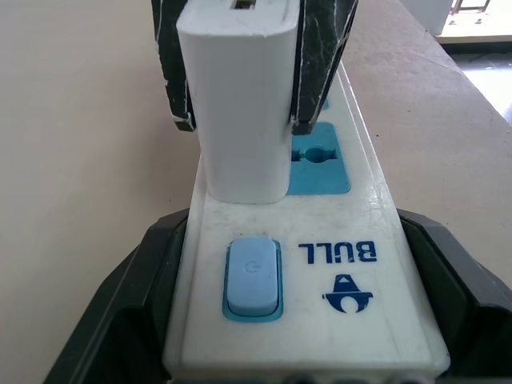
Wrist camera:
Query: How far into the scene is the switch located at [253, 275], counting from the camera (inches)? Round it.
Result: Around 3 in
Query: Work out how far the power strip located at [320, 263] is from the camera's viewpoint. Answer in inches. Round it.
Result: Around 3 in
